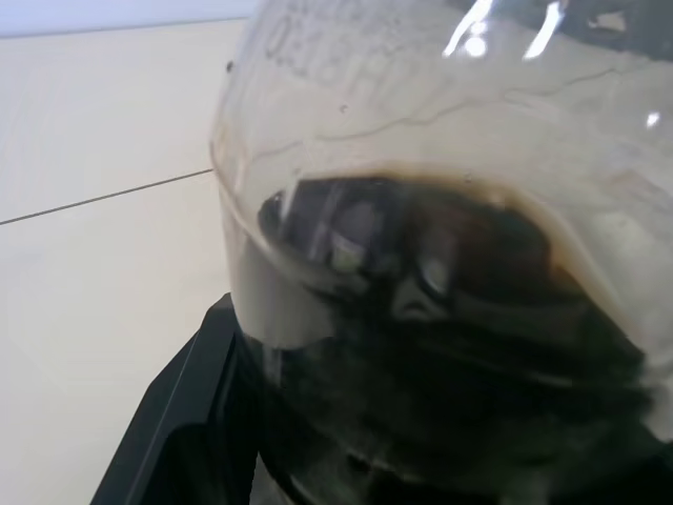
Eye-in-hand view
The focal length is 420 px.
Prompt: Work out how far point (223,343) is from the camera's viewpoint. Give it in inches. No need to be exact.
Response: about 3 inches

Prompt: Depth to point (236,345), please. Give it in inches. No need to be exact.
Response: about 3 inches

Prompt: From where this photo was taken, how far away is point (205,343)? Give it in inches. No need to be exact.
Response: about 3 inches

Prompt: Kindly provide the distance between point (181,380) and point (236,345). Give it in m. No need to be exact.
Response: about 0.01 meters

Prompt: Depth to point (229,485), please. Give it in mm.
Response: about 71 millimeters

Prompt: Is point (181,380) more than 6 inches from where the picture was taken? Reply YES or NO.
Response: NO

